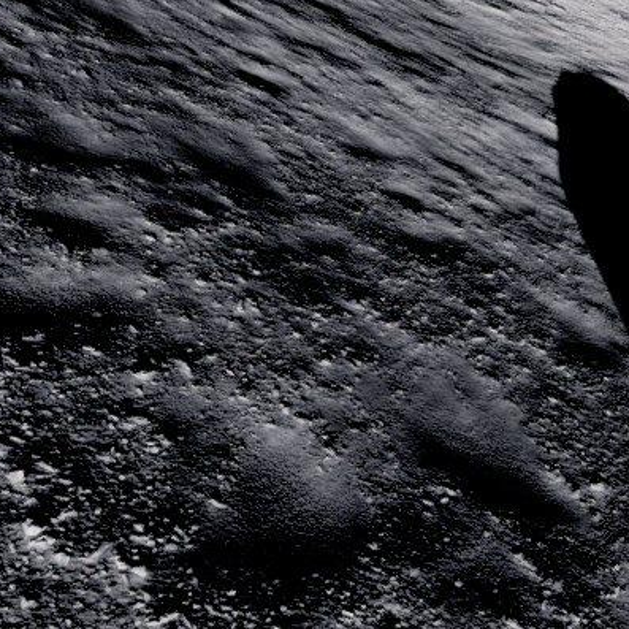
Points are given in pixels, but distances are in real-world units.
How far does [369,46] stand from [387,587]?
11165 mm

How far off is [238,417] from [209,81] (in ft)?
18.6

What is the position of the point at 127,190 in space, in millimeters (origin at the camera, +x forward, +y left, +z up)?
(4831, 1736, 1174)

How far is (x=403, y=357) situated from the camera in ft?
14.4

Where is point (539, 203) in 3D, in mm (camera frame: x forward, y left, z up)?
(8096, -3777, 1866)

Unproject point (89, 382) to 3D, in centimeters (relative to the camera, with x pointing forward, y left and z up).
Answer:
(330, 138, -41)

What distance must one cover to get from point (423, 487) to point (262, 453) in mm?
1128

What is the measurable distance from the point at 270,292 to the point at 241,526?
6.68 feet

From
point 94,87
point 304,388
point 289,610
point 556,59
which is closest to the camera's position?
point 289,610

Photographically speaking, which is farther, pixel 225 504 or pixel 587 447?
pixel 587 447

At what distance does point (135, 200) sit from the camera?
4.77 m

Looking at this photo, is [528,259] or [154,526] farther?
[528,259]

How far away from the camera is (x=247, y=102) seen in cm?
722

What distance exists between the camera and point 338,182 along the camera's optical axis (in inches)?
254

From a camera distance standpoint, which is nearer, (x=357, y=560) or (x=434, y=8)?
(x=357, y=560)

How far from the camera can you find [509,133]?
1010cm

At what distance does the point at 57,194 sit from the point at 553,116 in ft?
37.9

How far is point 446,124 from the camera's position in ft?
30.6

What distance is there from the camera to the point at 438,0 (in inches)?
624

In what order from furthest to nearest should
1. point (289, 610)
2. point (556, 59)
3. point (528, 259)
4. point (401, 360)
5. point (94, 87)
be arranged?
point (556, 59) > point (528, 259) > point (94, 87) > point (401, 360) > point (289, 610)

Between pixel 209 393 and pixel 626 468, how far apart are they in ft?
11.7

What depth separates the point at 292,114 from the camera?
7442 mm

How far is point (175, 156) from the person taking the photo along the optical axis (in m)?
5.56
